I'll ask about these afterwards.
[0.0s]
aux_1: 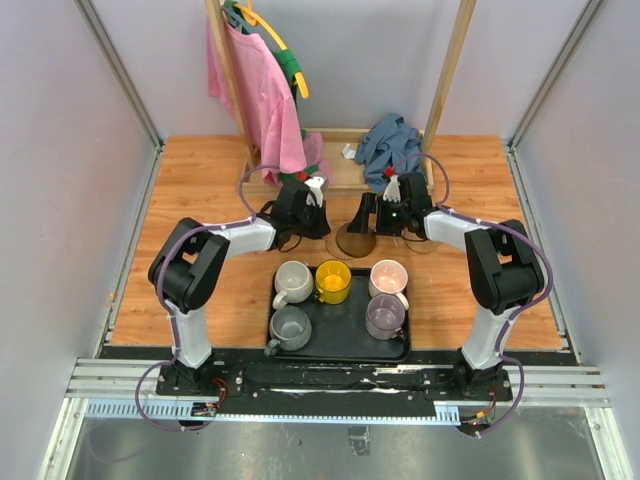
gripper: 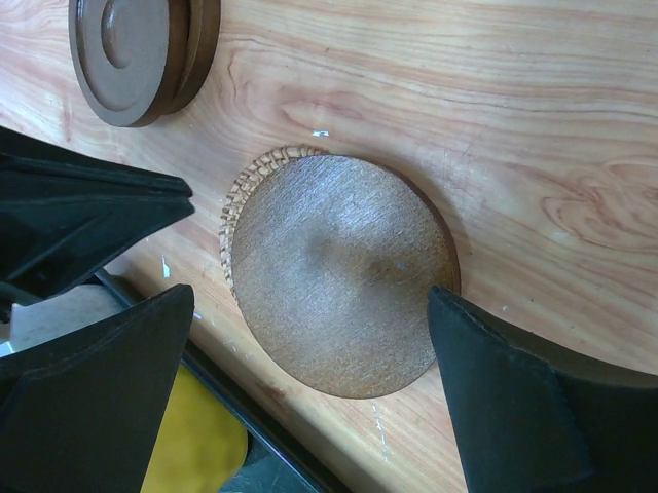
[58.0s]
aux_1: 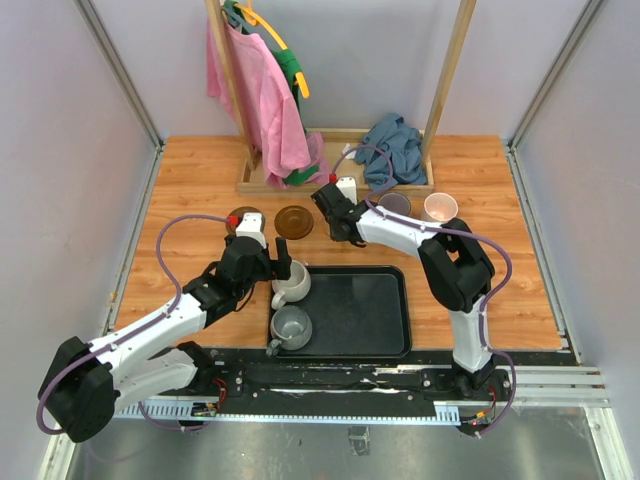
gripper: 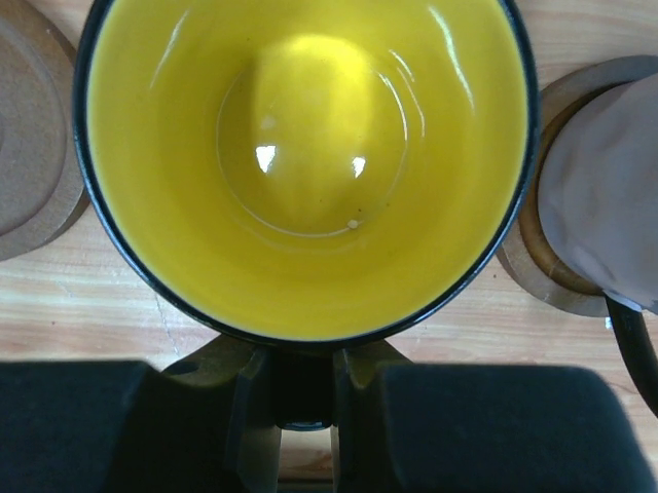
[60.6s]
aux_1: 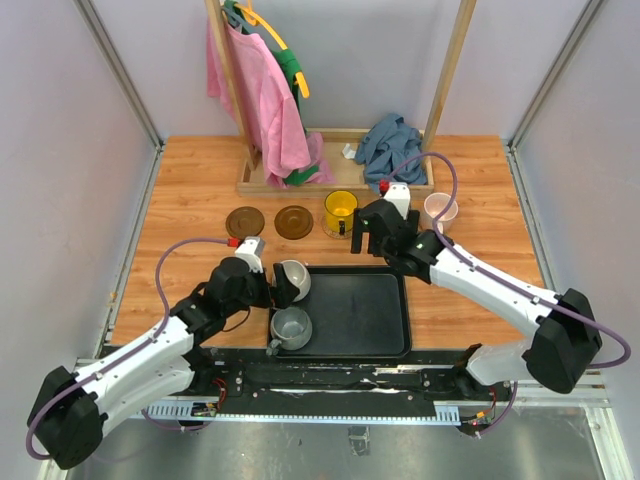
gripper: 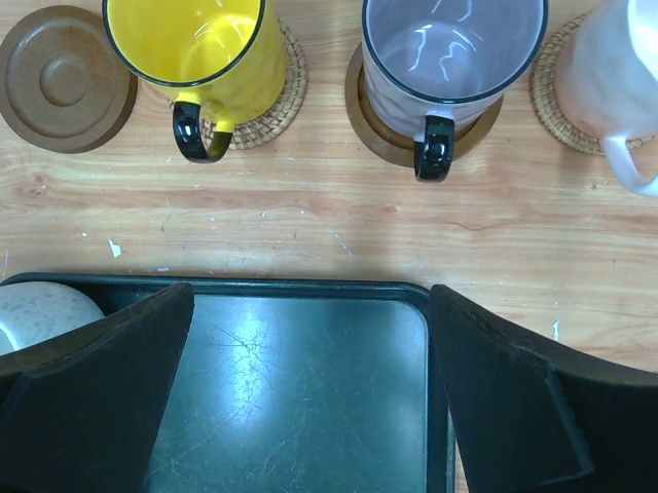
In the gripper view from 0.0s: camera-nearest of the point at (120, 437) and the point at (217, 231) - The point at (120, 437)
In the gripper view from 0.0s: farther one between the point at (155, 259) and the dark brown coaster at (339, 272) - The point at (155, 259)
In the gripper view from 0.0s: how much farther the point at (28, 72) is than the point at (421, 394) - 18.6 cm
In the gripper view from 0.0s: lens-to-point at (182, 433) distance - 21.3 cm
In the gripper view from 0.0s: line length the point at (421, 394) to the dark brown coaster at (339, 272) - 6.5 cm
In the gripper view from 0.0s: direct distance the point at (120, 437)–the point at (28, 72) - 40.1 cm
